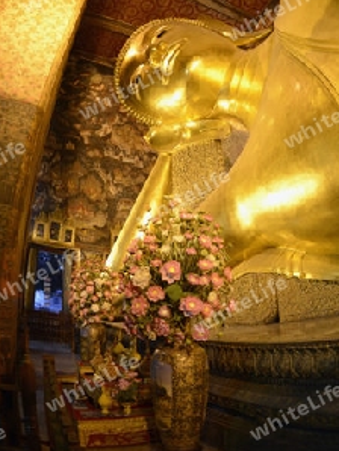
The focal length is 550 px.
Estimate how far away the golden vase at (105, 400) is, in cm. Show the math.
Edge pixels: (102, 386), (108, 414)
Actual span ≈ 12.3 cm
Span in the image = √((108 − 102)² + (414 − 386)²) = 29 px
Distance from the camera = focal length × actual span / span in the image = 550 × 12.3 / 29 = 233.3 cm
